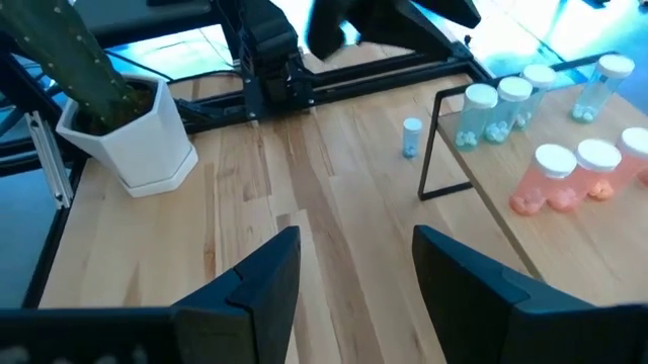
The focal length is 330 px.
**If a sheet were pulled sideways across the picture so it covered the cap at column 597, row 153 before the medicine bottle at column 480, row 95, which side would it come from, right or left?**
right

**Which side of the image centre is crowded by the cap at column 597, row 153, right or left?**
right

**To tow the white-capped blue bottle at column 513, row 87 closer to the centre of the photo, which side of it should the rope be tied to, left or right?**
left

